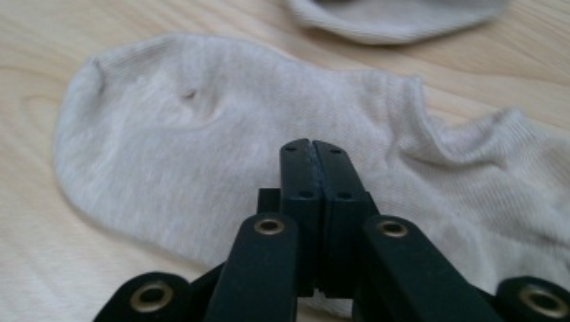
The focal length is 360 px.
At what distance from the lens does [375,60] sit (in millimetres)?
139

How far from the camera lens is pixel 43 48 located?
0.138m

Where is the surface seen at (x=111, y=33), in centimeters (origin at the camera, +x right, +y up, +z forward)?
(-6.9, 5.1, 14.2)

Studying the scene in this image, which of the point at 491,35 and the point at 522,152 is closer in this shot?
the point at 522,152

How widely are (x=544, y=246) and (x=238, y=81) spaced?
105mm

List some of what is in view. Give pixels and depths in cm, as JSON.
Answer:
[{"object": "flat beige sock", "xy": [204, 141], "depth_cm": 10.1}]

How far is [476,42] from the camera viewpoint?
0.144m

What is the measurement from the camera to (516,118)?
0.419 feet

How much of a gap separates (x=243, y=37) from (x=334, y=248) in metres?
0.098

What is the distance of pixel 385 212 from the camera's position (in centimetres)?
9.4

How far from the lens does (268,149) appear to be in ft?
0.335

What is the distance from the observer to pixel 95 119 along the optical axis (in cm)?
11.8

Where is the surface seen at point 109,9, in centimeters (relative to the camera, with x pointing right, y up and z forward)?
(-7.3, 6.4, 14.8)

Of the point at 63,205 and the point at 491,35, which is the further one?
the point at 491,35

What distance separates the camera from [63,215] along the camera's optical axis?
10.9 centimetres

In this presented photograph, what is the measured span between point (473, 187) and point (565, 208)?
30 millimetres

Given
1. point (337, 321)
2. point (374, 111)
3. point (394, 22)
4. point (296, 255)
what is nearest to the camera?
point (296, 255)

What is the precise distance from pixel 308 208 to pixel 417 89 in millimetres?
73
